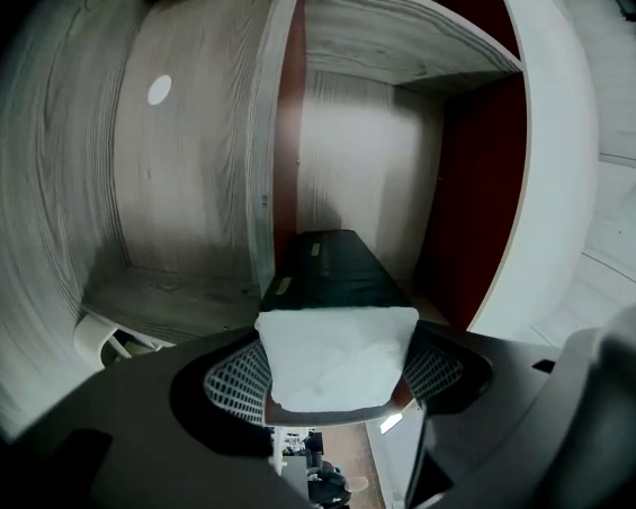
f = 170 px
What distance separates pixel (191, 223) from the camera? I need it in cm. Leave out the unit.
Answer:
22.3
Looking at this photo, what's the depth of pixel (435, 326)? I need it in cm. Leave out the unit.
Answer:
6.1
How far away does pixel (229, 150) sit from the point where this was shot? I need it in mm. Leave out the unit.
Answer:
188
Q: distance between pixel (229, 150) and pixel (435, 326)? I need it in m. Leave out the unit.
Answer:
0.268
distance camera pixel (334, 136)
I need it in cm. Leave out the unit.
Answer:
18.5
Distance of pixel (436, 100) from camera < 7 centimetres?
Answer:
No
